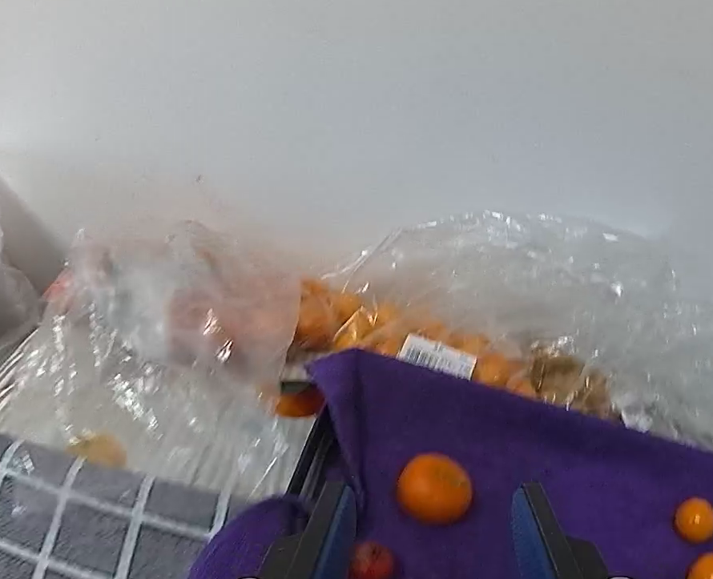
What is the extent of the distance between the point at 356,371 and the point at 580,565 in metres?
0.257

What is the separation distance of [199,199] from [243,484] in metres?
0.294

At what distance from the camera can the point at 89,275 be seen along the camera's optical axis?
0.292 metres

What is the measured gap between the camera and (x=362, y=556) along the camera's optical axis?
0.664ft

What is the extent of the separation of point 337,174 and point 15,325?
1.163 ft

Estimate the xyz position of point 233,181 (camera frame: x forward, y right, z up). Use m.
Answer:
(0.444, -0.116, 0.102)

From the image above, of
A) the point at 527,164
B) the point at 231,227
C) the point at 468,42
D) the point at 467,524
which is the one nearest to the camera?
the point at 467,524

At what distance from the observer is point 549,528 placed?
85 mm

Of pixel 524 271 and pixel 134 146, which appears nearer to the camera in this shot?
pixel 524 271

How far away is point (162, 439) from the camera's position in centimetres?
25.4

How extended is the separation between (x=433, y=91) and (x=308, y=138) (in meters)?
0.114

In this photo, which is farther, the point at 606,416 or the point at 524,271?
the point at 524,271

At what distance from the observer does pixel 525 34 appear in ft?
1.220

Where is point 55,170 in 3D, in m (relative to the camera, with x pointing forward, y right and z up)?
(0.449, -0.325, 0.139)

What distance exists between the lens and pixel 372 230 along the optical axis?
1.476ft

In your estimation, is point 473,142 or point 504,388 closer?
point 504,388

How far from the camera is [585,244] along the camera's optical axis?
1.149 ft

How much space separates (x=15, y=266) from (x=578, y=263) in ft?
1.936

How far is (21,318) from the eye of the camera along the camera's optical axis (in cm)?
42.2

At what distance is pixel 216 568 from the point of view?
0.557 ft

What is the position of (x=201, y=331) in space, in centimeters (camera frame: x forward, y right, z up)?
(29.9, -9.8, -2.3)

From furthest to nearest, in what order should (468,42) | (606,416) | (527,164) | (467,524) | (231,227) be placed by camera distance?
(231,227) > (527,164) > (468,42) > (606,416) > (467,524)

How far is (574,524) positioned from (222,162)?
1.353 feet
